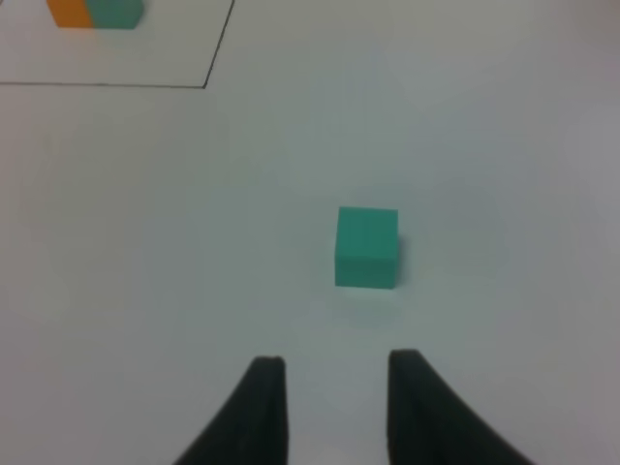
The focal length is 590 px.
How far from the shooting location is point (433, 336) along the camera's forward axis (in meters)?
0.38

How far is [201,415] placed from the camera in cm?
35.1

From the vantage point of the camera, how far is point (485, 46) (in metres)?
0.56

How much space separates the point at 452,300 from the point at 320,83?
244mm

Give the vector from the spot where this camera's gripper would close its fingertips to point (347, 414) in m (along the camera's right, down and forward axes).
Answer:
(0.018, 0.077, 0.228)

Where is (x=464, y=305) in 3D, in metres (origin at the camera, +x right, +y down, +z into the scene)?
(0.100, 0.048, 0.390)

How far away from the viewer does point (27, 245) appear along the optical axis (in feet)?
1.42

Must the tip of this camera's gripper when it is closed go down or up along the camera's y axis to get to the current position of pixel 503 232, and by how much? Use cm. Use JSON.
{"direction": "up", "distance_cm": 3.1}

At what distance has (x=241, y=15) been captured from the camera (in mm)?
603

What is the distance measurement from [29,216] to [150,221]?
9.3cm

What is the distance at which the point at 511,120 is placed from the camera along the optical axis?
0.49 metres

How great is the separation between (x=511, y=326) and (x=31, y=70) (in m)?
0.48

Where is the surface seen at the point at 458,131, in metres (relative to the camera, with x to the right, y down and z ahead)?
(0.121, -0.084, 0.490)

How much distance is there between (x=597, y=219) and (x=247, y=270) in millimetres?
254

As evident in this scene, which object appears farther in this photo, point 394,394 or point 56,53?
point 56,53

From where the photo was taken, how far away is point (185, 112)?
517mm

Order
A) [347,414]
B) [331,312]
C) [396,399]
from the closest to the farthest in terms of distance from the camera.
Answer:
[396,399] → [347,414] → [331,312]

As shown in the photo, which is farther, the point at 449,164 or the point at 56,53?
the point at 56,53

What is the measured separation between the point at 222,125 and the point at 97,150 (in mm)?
104

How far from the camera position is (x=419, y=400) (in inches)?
3.71

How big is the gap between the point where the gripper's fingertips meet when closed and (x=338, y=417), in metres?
0.24

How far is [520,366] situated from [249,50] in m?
0.38

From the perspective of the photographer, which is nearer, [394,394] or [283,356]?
[394,394]

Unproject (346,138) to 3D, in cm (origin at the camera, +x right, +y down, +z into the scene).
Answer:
(2.8, -7.9, 49.0)

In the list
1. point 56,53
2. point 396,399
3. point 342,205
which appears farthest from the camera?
point 56,53

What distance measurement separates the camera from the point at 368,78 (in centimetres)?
53.5

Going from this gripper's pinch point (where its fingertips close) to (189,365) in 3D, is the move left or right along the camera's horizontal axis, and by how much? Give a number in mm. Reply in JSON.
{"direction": "left", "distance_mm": 79}
